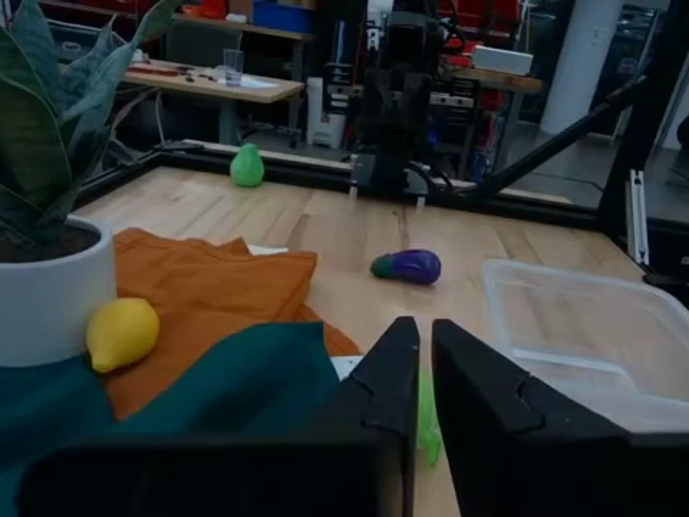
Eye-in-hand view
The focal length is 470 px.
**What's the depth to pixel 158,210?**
60 centimeters

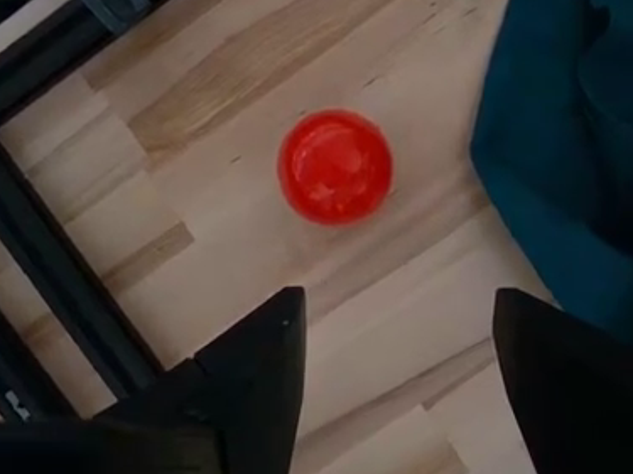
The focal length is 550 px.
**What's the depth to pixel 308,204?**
25 centimeters

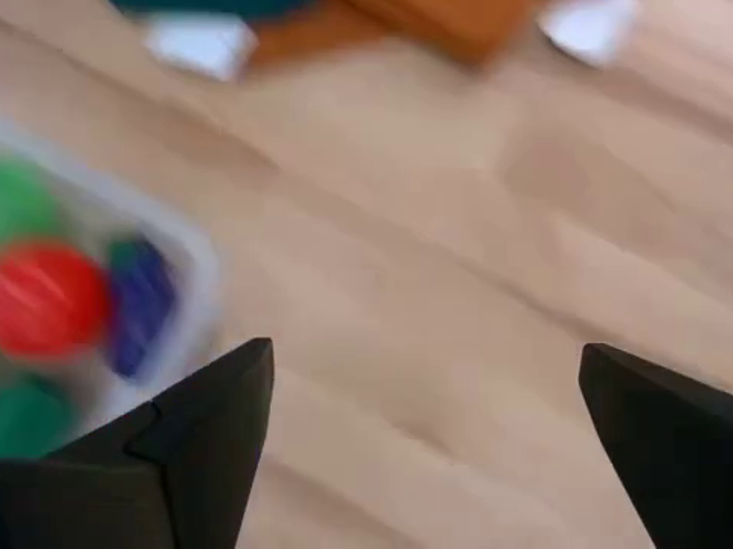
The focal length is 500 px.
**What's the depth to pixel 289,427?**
25 centimeters

